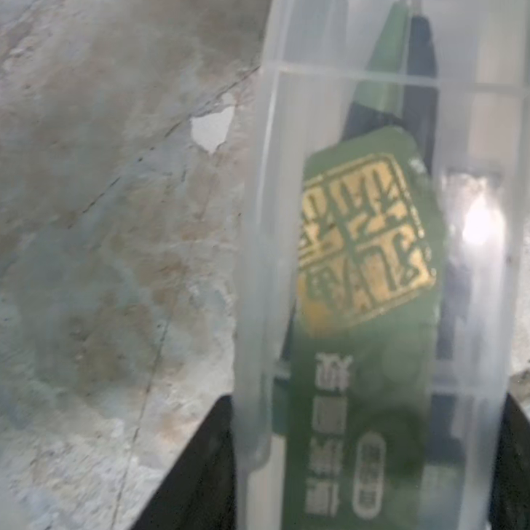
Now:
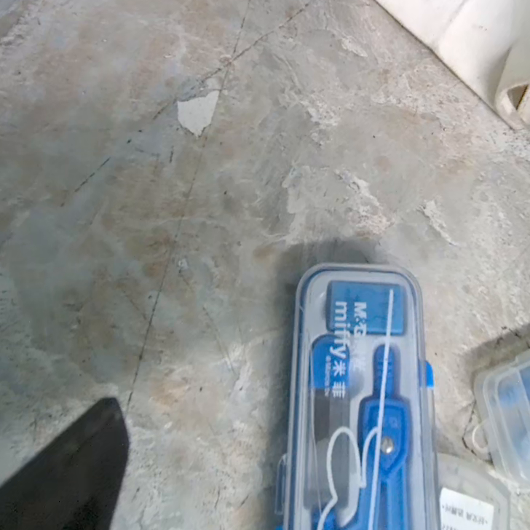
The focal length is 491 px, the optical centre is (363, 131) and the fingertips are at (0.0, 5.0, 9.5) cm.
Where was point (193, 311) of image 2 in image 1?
[204, 342]
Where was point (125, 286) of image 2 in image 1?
[133, 314]
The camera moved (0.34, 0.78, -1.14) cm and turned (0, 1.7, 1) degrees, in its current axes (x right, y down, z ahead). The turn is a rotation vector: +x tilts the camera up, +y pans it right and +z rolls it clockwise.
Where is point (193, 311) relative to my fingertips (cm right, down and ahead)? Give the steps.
In image 1: (204, 342)
Lens distortion: small
Corrected for the turn = (204, 342) rotated by (0, -1.7, -1) degrees = (192, 347)
Disparity in y = 347 − 311 = 36 px
Pixels from centre = 347 − 131 = 216 px
Depth = (focal length × move down − pixels from centre × move ahead) / disparity = (491 × 0.78 − 216 × (-1.14)) / 36 = (382.98 − (-246.24)) / 36 = 629.22 / 36 = 17.5 cm
Right of the camera ≈ -6.0 cm
Down from the camera ≈ 6.0 cm
Offset = (right, down, depth) − fingertips = (-6.0, 6.0, 17.5) − (0.0, 5.0, 9.5) = (-6.0, 1.0, 8.0) cm
Between the fingers? no
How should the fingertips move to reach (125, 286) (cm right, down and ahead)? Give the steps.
In image 1: (133, 314)
Lens distortion: small
Corrected for the turn = (133, 314) rotated by (0, -1.7, -1) degrees = (118, 321)
Disparity in y = 321 − 286 = 35 px
Pixels from centre = 321 − 131 = 190 px
Depth = (focal length × move down − pixels from centre × move ahead) / disparity = (491 × 0.78 − 190 × (-1.14)) / 35 = (382.98 − (-216.6)) / 35 = 599.58 / 35 = 17.1 cm
Right of the camera ≈ -8.3 cm
Down from the camera ≈ 5.0 cm
Offset = (right, down, depth) − fingertips = (-8.3, 5.0, 17.1) − (0.0, 5.0, 9.5) = (-8.3, 0.0, 7.6) cm
Between the fingers? no
